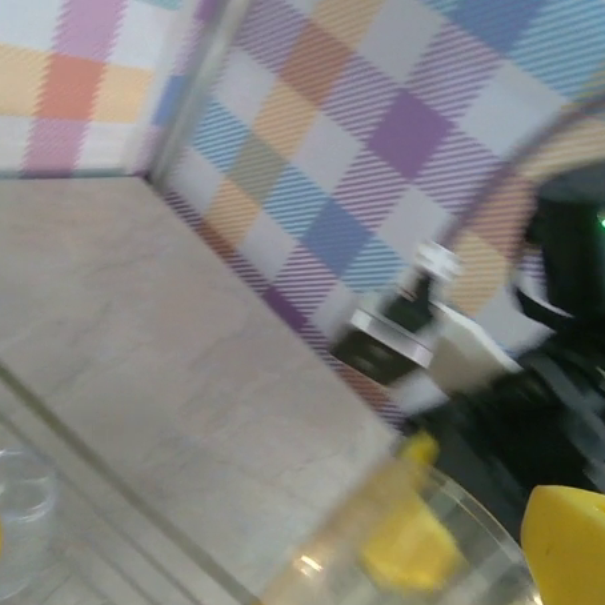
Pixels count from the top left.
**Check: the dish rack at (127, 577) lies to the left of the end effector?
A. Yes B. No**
A

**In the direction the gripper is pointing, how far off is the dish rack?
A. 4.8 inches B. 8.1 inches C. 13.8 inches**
B

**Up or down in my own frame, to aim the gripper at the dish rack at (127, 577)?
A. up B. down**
B

